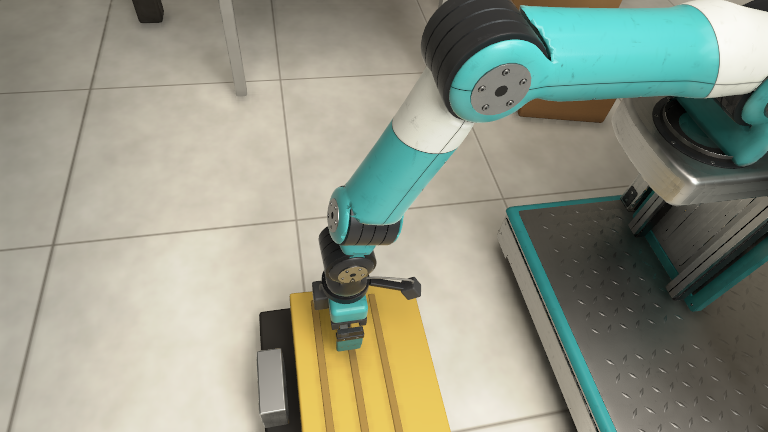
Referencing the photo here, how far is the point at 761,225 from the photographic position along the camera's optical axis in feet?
2.305

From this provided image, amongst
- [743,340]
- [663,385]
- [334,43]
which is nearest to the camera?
[663,385]

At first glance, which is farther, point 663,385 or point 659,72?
point 663,385

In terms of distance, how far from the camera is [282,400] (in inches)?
29.19

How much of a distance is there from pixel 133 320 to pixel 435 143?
2.456 feet

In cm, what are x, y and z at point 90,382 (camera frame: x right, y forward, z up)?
(-51.4, 85.6, -29.1)

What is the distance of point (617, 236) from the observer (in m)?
0.979

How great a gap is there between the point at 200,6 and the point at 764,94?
156.0 cm

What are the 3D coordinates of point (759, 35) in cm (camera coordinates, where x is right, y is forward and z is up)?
(36.1, 47.0, 17.3)

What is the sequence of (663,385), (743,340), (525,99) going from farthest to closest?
(743,340)
(663,385)
(525,99)

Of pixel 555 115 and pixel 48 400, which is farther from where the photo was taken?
pixel 555 115

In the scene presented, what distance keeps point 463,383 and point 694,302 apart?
43.5 cm

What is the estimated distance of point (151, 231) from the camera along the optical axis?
1.053m

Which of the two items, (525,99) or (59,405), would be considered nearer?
(525,99)

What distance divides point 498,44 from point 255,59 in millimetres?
1199

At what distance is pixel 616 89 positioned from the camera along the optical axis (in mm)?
462

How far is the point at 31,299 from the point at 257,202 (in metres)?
0.469

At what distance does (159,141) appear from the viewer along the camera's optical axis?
1.212 meters

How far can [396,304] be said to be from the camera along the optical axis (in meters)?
0.855

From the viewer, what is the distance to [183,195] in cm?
111.9

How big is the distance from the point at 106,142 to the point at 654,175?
3.867 feet

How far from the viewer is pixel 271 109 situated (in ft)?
4.325

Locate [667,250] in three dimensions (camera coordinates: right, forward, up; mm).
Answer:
(534, 921, -65)
